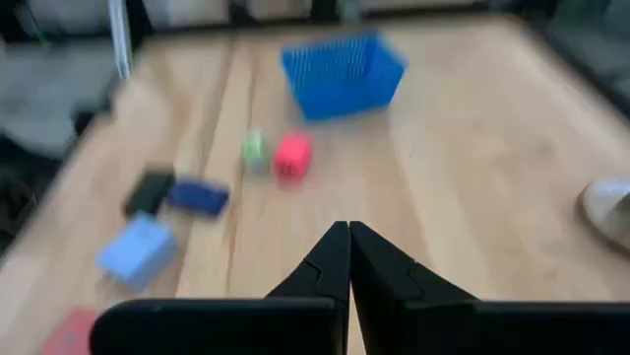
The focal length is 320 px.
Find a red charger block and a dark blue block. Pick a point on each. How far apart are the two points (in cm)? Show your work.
Red charger block: pixel (291, 159), depth ≈ 34.5 cm
Dark blue block: pixel (198, 196), depth ≈ 33.7 cm
Difference in the image plane ≈ 10.6 cm
Depth difference = 34.5 - 33.7 = 0.8 cm
Distance = √(difference in the image plane² + depth difference²) = √(10.6² + 0.8²) = 10.6 cm
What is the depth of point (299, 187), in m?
0.361
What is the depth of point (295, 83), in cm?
47.5
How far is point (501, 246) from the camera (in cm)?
29.9
